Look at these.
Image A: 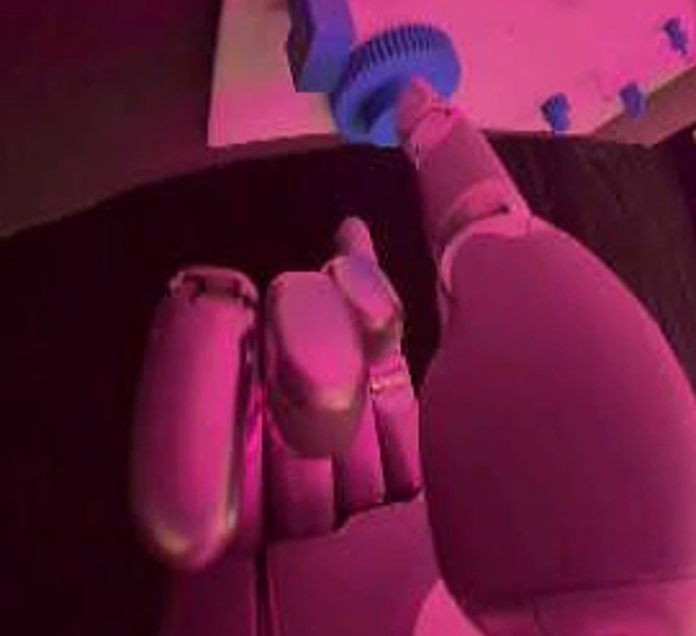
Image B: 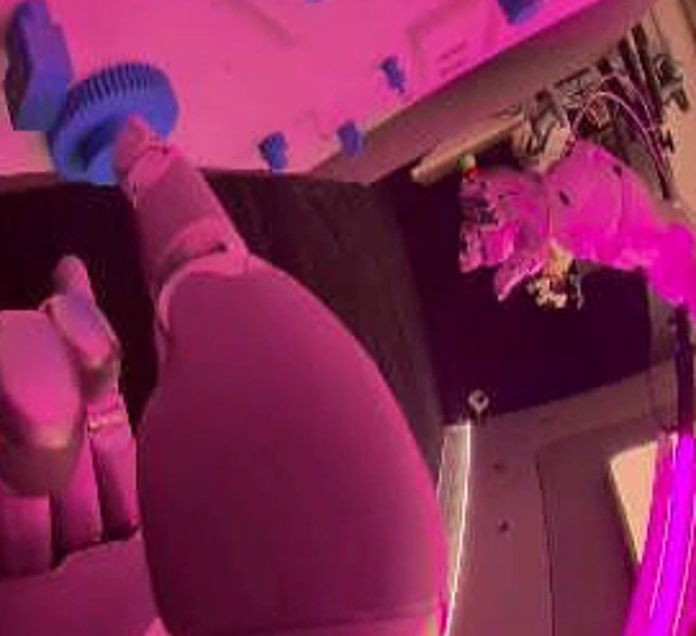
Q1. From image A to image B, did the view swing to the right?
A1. yes

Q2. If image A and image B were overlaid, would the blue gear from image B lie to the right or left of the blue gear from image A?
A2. left

